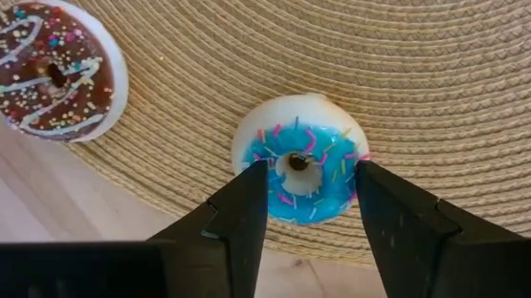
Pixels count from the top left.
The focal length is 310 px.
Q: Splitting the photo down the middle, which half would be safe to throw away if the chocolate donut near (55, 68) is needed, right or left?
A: right
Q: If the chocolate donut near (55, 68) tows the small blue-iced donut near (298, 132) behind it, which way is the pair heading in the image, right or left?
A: left
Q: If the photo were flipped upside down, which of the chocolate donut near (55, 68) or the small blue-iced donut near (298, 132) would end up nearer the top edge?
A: the small blue-iced donut
